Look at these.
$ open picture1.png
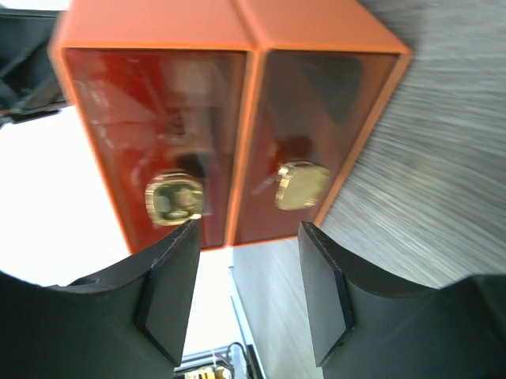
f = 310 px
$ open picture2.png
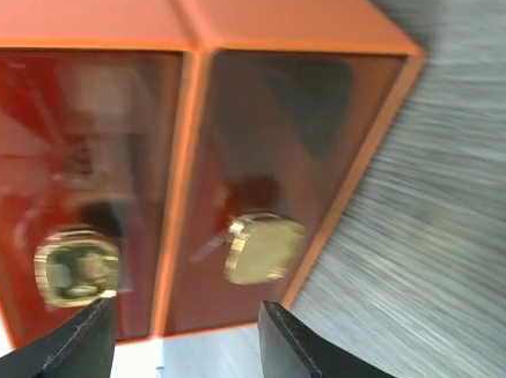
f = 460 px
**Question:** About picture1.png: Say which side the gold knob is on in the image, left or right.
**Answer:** left

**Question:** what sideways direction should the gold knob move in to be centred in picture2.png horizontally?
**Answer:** right

